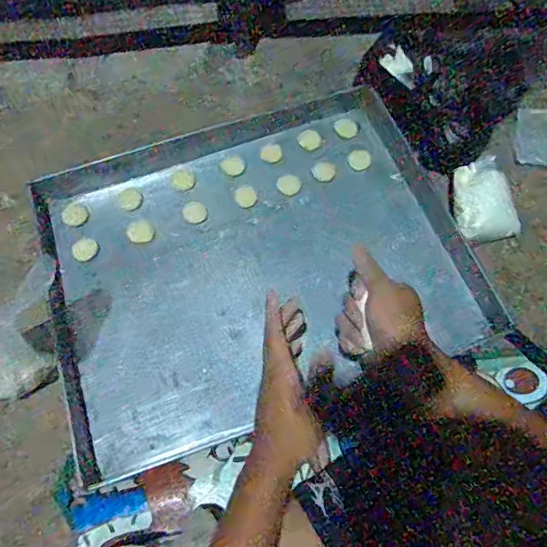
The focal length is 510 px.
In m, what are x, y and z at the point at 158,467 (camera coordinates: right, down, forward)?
(-0.128, 0.215, 0.561)

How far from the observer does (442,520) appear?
442 millimetres

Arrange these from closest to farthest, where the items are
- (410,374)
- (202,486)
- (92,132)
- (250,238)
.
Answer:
(410,374), (202,486), (250,238), (92,132)

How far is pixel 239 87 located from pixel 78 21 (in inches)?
11.25

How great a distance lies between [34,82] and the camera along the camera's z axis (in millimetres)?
854

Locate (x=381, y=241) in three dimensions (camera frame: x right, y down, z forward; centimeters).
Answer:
(14.9, -4.4, 69.8)

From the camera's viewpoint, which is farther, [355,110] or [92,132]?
[92,132]

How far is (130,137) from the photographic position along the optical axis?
879mm

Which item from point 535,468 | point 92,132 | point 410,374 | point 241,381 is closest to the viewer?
point 535,468

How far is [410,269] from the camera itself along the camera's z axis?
0.683 m

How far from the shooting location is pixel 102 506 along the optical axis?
545mm

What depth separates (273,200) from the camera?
2.385ft

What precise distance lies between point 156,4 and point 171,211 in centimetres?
38.2

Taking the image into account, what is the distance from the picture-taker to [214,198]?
72.4 centimetres

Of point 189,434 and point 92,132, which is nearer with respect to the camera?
point 189,434

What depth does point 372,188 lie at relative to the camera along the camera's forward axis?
0.731 meters

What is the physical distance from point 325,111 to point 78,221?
0.396m

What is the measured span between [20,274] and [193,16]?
1.662ft

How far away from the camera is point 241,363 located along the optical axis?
0.631 metres

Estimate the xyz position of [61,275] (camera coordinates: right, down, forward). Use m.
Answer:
(-0.282, 0.002, 0.674)

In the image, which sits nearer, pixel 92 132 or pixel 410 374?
pixel 410 374

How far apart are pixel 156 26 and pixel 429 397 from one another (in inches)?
29.55

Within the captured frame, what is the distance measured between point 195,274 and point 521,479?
0.442 m
